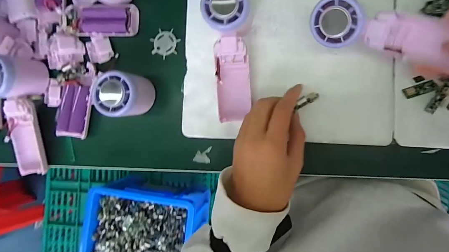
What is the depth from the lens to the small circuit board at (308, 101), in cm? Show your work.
Edges: (294, 107), (319, 94)
Actual size parallel to the image plane ≈ 3.5 cm
Size in the image = √((319 - 294)² + (107 - 94)²) = 28 px
Focal length ≈ 260 px
Distance from the camera = focal length × actual size / size in the image = 260 × 3.5 / 28 = 32.5 cm
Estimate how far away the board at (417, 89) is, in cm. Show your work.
Edges: (403, 94), (437, 83)
Actual size parallel to the image plane ≈ 4.3 cm
Size in the image = √((437 - 403)² + (94 - 83)²) = 36 px
Distance from the camera = focal length × actual size / size in the image = 260 × 4.3 / 36 = 31.1 cm
